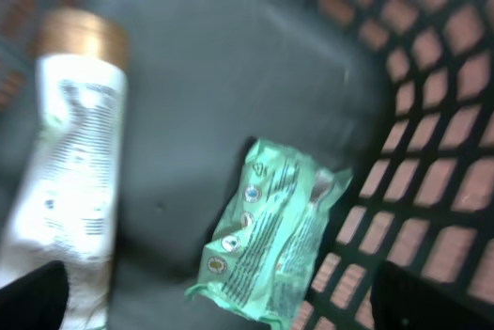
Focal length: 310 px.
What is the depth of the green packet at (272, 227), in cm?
19.4
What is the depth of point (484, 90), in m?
0.162
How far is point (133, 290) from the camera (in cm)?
21.3
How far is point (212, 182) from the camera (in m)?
0.223
